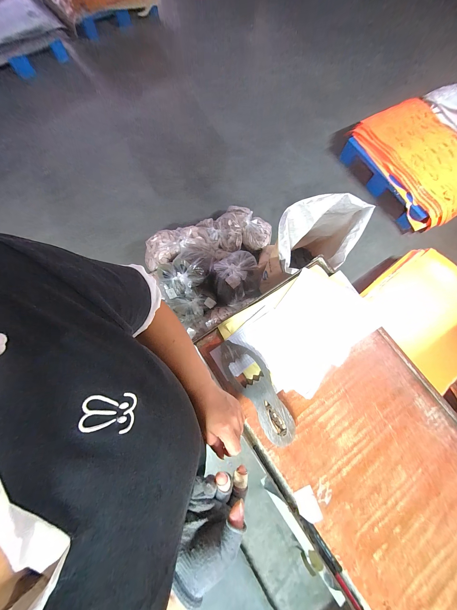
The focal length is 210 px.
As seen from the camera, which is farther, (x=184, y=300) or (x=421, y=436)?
(x=184, y=300)

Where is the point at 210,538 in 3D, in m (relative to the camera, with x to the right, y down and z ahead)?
(-0.022, 0.287, 0.258)

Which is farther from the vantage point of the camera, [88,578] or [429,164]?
[429,164]

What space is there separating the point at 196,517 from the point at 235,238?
124.9 centimetres

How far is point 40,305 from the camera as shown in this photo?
5.84 inches

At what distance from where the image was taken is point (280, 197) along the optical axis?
1605 mm

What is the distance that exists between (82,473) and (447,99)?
287.8 cm

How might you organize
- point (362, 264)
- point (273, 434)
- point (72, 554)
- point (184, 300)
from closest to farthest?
point (72, 554) → point (273, 434) → point (184, 300) → point (362, 264)

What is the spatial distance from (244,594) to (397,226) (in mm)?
2220

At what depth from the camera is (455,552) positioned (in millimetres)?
495

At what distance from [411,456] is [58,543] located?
753 millimetres

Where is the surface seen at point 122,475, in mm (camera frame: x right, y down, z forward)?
(-81, 130, 159)

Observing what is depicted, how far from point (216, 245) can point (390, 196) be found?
1296mm

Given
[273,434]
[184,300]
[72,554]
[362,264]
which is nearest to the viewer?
[72,554]

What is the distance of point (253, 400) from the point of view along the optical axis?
20.98 inches

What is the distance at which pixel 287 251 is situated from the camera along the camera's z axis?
2.862 feet

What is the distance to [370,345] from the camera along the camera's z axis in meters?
0.61

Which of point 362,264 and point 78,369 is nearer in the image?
point 78,369

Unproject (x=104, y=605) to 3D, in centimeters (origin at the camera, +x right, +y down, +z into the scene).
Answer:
(-8.3, 19.9, 13.9)

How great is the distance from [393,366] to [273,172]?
5.377 ft

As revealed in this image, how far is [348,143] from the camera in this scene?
1540mm

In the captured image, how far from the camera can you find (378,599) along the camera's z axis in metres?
0.47

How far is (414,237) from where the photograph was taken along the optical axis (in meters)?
1.48
